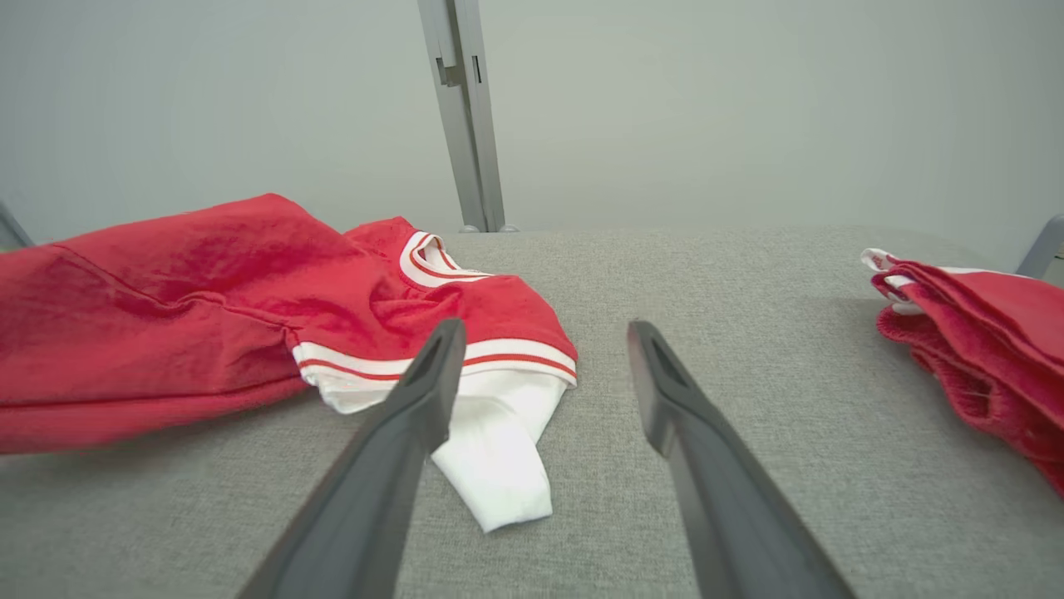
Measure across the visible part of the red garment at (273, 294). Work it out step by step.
Real span ~ 11.8 cm
Endpoints: (261, 196), (287, 396)
Apparent span = sqrt((287 - 261)**2 + (396 - 196)**2) = 202 px
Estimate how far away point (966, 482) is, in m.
0.17
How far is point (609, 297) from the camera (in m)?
0.30
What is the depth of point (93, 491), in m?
0.20
